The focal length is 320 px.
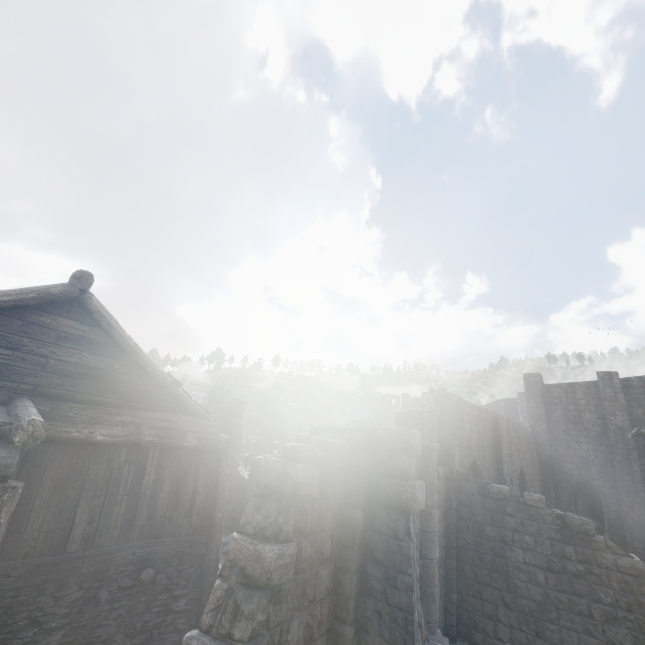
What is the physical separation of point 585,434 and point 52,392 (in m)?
32.1

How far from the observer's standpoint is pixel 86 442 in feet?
23.3

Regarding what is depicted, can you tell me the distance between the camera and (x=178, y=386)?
343 inches

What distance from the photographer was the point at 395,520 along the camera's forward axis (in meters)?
5.71

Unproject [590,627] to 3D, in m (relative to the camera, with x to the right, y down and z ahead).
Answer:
(8.34, 9.50, 10.05)

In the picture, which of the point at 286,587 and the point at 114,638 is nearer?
the point at 286,587

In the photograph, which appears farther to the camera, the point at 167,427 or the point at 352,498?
the point at 167,427

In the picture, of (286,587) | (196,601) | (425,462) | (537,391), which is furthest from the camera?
(537,391)

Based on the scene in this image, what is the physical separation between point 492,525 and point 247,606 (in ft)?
38.9

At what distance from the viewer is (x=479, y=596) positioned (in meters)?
11.6

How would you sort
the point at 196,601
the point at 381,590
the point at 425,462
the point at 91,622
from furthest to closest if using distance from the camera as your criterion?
the point at 425,462
the point at 196,601
the point at 91,622
the point at 381,590

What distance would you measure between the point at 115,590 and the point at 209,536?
85.5 inches

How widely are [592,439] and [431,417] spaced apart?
65.1 ft

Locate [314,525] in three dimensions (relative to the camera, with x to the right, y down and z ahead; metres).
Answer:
(-0.12, 3.20, 5.08)

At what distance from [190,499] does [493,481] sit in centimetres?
1677

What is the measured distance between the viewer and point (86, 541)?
6.78 metres

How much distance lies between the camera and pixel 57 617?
20.5ft

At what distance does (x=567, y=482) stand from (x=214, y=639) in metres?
29.8

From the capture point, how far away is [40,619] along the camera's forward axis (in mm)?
6066

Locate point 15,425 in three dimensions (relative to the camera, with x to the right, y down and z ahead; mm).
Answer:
(-4609, 1552, 4844)

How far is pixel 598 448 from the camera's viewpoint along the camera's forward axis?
23875mm

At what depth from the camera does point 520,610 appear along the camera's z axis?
35.9 feet

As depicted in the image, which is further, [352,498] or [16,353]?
[16,353]
